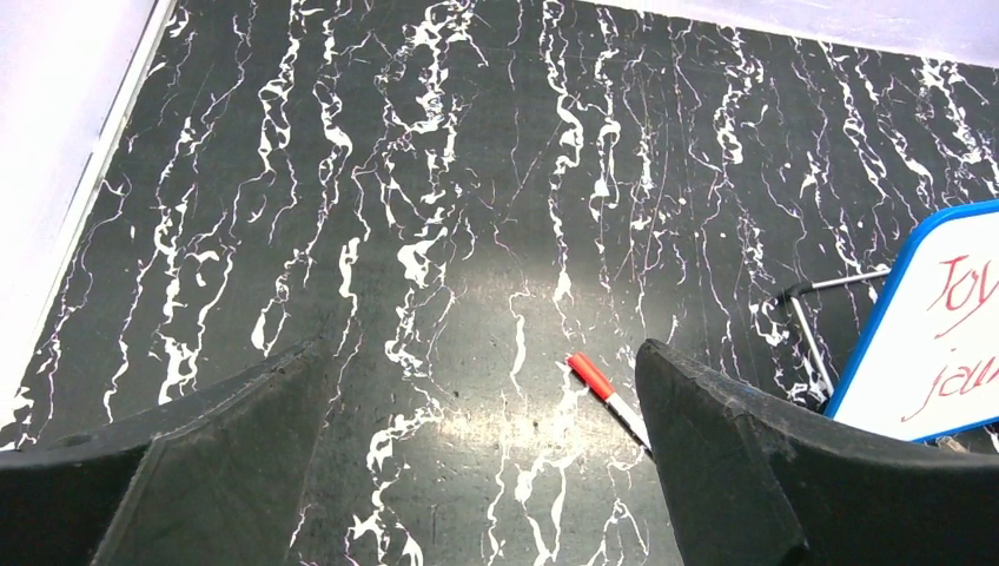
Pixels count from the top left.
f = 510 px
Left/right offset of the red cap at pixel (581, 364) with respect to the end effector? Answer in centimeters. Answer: right by 7.3
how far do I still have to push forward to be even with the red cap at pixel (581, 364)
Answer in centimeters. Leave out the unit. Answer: 12.7
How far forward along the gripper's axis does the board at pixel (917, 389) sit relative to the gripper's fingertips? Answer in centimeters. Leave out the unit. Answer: 8.8
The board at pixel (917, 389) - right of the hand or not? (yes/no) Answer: Yes.
